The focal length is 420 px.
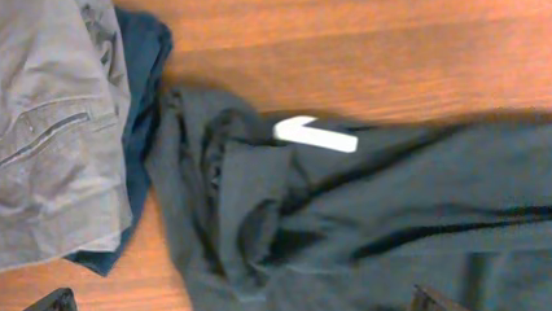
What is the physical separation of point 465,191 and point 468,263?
2.88 inches

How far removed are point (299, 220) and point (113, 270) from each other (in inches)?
7.80

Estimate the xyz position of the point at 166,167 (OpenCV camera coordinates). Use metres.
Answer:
(-0.109, 0.012, 0.412)

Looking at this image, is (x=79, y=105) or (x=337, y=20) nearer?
(x=79, y=105)

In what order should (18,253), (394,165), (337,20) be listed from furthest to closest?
(337,20) → (394,165) → (18,253)

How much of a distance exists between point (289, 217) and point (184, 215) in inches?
4.11

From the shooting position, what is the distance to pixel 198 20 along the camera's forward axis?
0.45 m

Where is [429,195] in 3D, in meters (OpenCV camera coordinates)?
(0.155, 0.040, 0.440)

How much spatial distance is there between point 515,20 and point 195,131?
361mm

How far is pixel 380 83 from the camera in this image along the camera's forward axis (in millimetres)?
454

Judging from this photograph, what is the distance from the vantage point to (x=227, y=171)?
0.39 metres

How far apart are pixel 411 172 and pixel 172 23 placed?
29.5 centimetres

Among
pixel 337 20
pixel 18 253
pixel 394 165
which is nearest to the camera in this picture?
pixel 18 253

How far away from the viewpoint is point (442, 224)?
17.08 inches

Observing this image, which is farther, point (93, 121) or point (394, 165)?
point (394, 165)

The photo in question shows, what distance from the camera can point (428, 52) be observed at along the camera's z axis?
1.509ft

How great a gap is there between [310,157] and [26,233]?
10.59 inches

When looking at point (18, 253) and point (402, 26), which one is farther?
point (402, 26)

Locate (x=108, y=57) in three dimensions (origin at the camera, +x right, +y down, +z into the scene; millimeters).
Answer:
(-158, -92, 385)

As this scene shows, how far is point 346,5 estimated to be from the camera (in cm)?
46.1

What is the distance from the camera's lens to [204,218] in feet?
1.37

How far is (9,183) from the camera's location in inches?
14.02

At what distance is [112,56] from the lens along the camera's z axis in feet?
1.27
